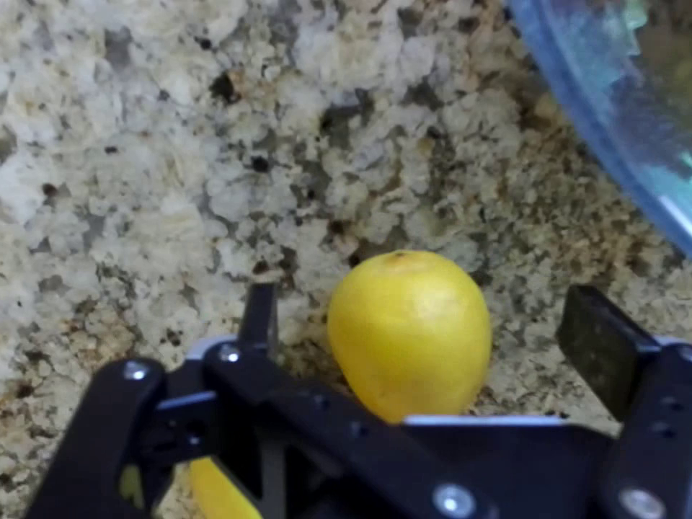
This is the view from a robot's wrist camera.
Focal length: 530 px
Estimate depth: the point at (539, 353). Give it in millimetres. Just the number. 231
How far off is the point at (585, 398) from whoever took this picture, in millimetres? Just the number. 242
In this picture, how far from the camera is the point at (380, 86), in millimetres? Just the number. 187
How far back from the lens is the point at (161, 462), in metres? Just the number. 0.110
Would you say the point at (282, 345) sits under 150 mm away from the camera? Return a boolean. false
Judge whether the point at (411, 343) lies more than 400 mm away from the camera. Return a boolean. false
